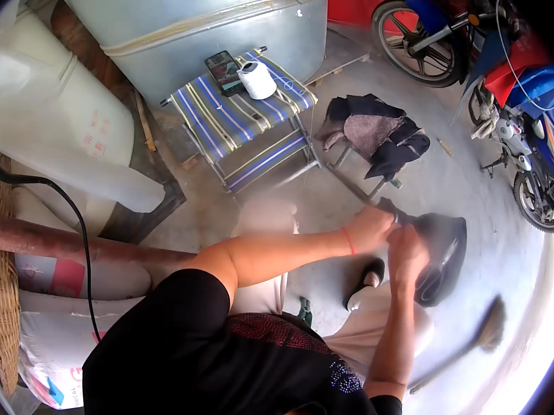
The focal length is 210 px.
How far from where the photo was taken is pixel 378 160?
0.560 metres

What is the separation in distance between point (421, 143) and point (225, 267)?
0.658 metres

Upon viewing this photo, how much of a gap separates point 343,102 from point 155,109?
3.070 ft

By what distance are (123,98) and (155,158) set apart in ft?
1.952

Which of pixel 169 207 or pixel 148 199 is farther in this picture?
pixel 169 207

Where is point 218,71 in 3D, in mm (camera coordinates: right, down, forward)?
(-163, -400, 515)

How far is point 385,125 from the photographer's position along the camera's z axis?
0.543 meters

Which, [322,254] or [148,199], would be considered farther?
[148,199]

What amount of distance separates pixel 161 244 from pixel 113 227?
11.87 inches

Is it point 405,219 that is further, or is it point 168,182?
point 168,182

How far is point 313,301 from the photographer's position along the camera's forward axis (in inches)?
28.81

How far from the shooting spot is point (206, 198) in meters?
0.840

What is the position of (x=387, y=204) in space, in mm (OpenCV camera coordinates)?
(201, -6, 348)

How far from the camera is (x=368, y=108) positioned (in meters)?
0.543

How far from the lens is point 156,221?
0.839 metres

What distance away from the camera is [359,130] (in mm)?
572

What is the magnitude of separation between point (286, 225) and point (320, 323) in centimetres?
55.2

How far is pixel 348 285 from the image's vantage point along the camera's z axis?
2.389 ft

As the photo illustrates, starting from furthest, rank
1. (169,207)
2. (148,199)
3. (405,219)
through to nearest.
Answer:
1. (169,207)
2. (148,199)
3. (405,219)

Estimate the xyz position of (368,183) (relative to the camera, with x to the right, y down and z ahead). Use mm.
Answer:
(364, -97, 789)

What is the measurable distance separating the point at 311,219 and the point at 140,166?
813 millimetres

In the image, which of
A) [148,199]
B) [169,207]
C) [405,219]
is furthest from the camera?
[169,207]

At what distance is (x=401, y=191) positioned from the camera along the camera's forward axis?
0.779 metres
